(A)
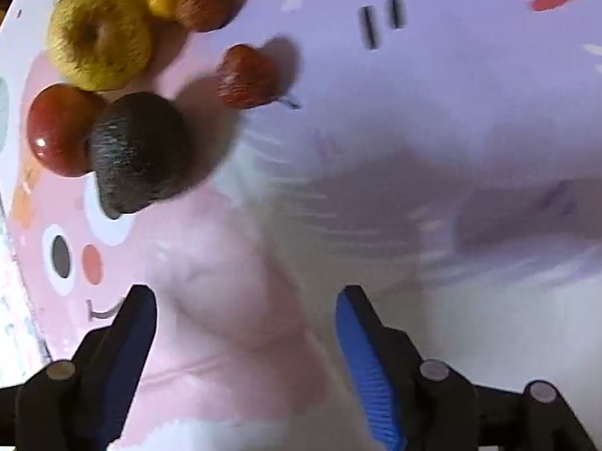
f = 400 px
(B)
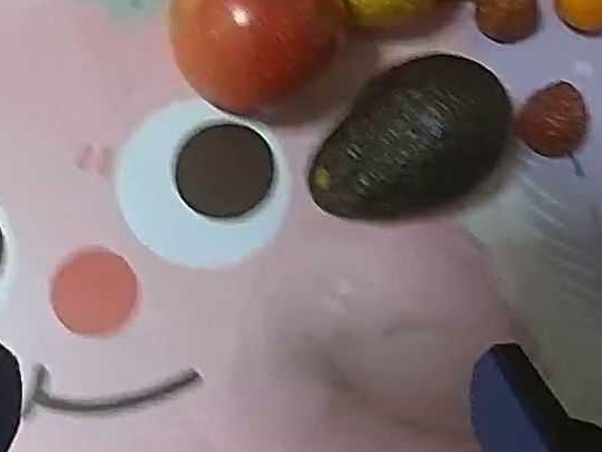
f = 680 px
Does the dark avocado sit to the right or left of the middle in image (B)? right
